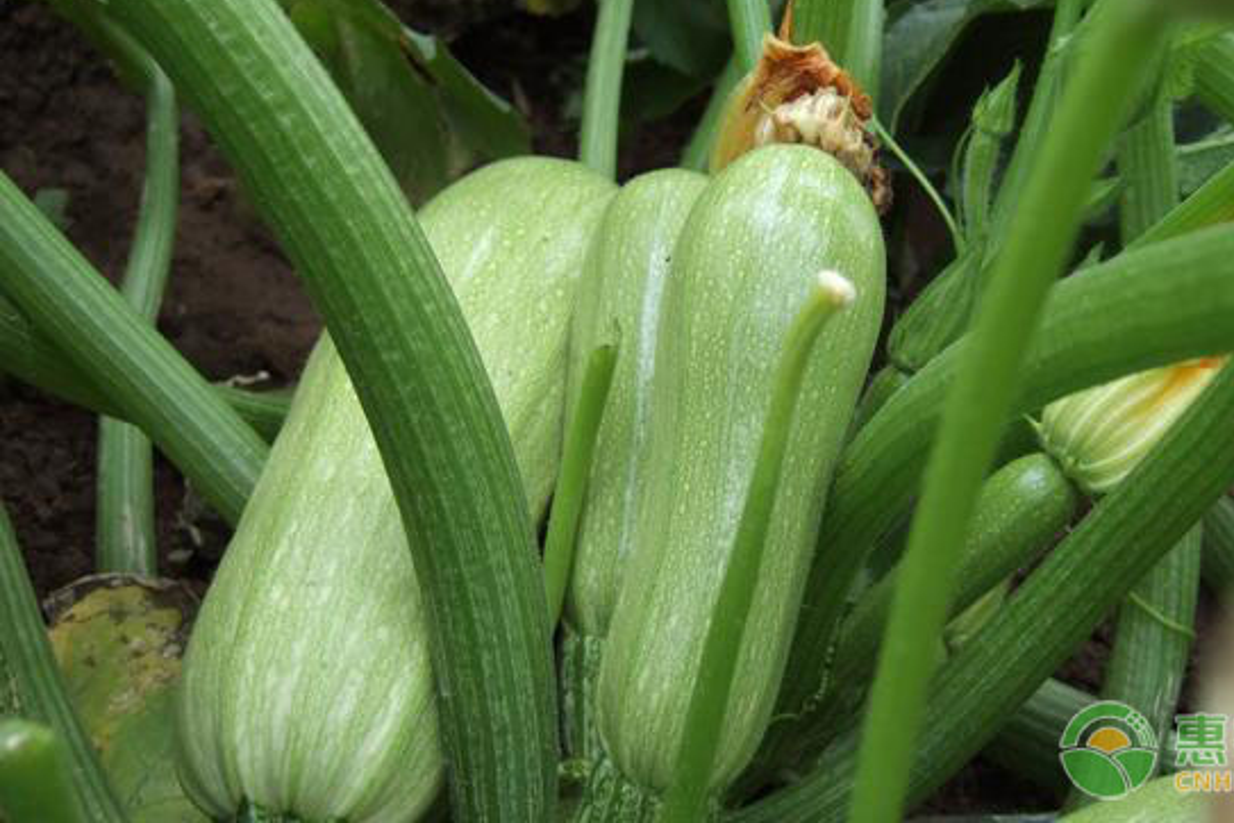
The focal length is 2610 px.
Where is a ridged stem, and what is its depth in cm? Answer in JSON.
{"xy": [146, 298], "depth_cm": 98.2}
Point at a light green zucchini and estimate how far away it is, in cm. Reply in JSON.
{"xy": [721, 446], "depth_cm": 77.4}
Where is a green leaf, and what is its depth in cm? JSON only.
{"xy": [396, 78], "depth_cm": 104.8}
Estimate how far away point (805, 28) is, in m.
0.89
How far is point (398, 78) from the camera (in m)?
1.05
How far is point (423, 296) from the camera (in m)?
0.71
